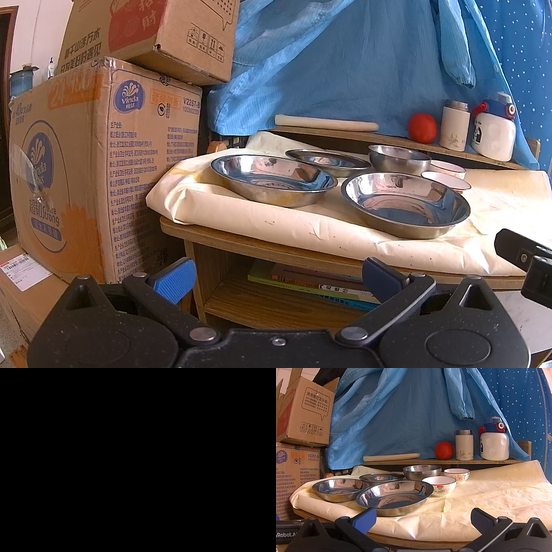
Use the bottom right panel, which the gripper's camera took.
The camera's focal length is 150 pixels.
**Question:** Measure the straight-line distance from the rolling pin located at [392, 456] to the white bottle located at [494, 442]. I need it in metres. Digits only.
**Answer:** 0.39

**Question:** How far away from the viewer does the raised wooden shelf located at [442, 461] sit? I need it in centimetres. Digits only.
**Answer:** 53

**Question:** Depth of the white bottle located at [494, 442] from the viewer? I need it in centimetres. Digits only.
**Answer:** 45

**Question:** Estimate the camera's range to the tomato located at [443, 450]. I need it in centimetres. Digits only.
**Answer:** 53

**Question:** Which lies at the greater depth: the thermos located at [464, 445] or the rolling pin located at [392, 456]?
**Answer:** rolling pin

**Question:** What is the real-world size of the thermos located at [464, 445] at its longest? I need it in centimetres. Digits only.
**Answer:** 11

